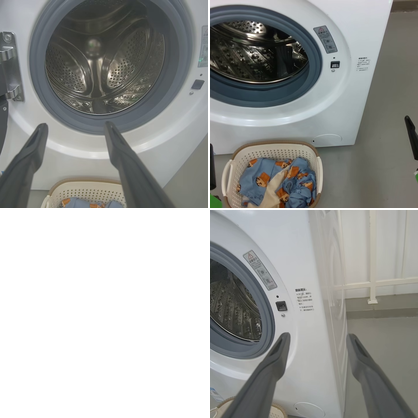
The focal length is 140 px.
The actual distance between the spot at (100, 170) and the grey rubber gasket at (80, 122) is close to 18.8 centimeters.
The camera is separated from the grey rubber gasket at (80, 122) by 36.3 centimeters.
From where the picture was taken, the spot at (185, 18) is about 26.0 centimeters away.
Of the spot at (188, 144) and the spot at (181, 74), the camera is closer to the spot at (181, 74).
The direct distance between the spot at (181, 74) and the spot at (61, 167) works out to 39.1 centimeters.
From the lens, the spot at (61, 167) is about 41.9 centimeters away.
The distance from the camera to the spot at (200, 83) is 34.6 centimeters.
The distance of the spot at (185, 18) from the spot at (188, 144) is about 32.6 centimeters.
